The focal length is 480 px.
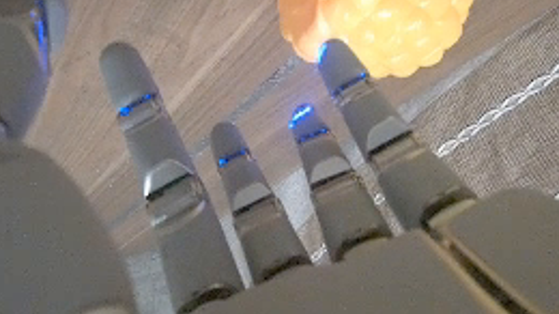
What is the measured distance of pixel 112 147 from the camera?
0.439 meters

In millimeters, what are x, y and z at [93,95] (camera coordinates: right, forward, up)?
(-132, 342, 40)

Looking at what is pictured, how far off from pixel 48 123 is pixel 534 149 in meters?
0.467

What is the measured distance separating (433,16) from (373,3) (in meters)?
0.034

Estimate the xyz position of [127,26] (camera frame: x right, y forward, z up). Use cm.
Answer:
(-8.9, 28.1, 7.0)

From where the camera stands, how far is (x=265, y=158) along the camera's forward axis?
25.40 inches

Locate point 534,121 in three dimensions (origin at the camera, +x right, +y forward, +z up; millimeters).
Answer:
(268, 508, 35)

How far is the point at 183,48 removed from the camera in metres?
0.324

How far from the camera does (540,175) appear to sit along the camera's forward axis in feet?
1.663

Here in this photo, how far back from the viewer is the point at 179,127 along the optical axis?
448 millimetres

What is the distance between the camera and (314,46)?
0.745ft

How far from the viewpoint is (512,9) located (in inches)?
17.79

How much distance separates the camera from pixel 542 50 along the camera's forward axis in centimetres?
49.7

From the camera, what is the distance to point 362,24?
0.218m
